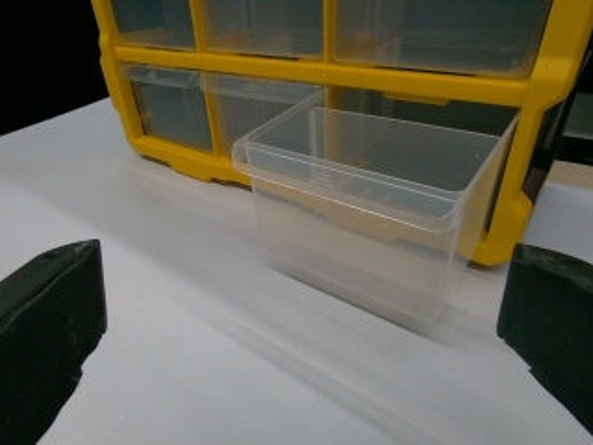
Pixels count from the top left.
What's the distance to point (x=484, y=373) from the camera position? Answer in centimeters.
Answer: About 21.1 cm.
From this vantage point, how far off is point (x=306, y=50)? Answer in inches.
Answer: 11.0 in or so.
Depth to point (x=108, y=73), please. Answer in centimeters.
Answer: Around 40.3 cm.
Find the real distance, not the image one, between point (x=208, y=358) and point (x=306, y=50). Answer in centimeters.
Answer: The distance is about 21.1 cm.
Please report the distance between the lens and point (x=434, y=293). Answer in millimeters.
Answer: Approximately 206 mm.
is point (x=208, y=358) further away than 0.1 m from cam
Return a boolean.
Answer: true
